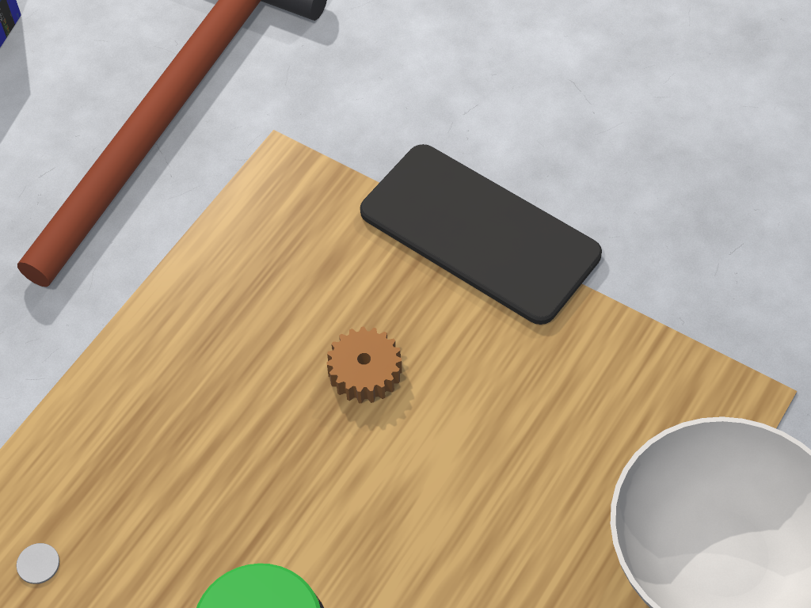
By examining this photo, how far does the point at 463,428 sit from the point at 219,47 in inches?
13.76

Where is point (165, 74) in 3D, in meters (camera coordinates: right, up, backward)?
(-0.170, 0.164, -1.049)

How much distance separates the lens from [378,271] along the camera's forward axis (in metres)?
0.983

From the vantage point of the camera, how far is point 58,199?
3.352 ft

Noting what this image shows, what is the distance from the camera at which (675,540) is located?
2.864ft

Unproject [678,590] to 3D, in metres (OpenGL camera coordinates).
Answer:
(0.158, -0.166, -0.856)

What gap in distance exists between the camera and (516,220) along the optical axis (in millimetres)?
993

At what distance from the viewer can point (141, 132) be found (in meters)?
1.021

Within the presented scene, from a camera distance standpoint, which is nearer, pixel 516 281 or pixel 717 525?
pixel 717 525

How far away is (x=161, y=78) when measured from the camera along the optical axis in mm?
1047

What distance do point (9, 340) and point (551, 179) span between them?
0.381m

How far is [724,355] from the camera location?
944 millimetres

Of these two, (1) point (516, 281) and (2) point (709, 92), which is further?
(2) point (709, 92)

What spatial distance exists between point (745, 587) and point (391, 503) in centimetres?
21.4

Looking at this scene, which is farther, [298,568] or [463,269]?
[463,269]

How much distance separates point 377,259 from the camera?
3.242ft

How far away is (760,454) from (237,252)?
1.200 feet
